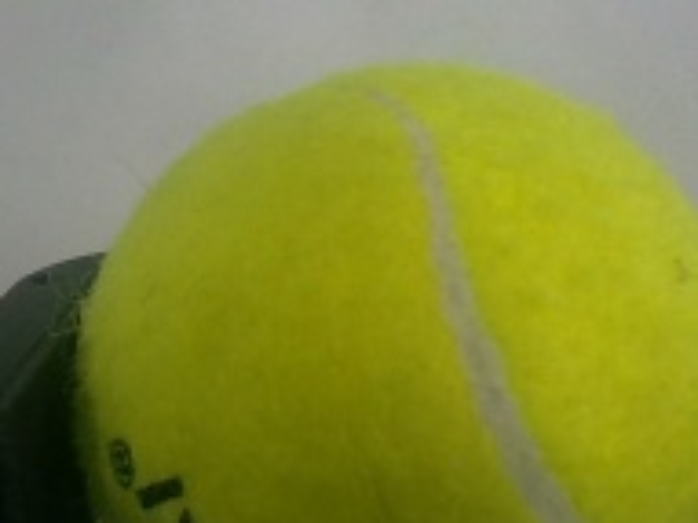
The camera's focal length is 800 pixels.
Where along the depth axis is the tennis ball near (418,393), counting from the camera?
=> about 59 mm
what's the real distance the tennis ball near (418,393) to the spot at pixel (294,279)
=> about 14 mm
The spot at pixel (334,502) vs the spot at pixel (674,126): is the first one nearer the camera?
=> yes
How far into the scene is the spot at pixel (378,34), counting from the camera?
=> about 134 mm
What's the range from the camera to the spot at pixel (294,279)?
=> about 64 mm
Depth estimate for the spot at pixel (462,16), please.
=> about 135 mm
